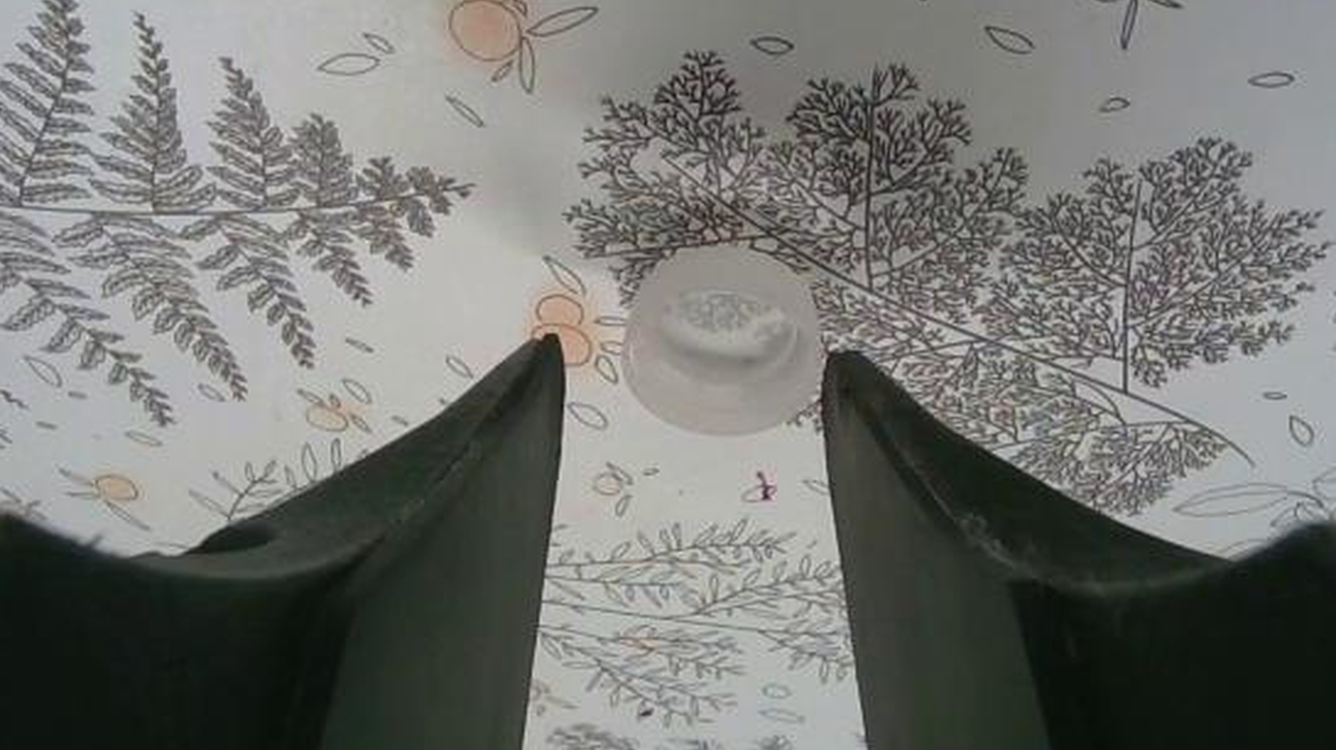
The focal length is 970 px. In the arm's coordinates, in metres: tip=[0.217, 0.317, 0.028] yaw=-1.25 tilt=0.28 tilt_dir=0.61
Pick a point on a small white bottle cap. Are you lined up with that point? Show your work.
Small white bottle cap: at (724, 341)
Going straight down, the gripper lands at: (701, 301)
Gap right in the picture ≈ 0.003 m
Gap up in the picture ≈ -0.009 m
Picture right, in the arm's axes = (cos(yaw), sin(yaw)) = (cos(-1.25), sin(-1.25)) = (0.315, -0.949)
Picture up, in the arm's axes = (-sin(yaw), cos(yaw)) = (0.949, 0.315)
Move = gap right × picture right + gap up × picture up = 0.003 × (0.315, -0.949) + (-0.009) × (0.949, 0.315) = (-0.008, -0.006) m
Goal = tip + move = (0.217, 0.317) + (-0.008, -0.006) = (0.209, 0.311) m
Distance to move = √((-0.008)² + (-0.006)²) = 0.010 m
Lined up (within 0.02 m)? 0.010 < 0.02, so yes
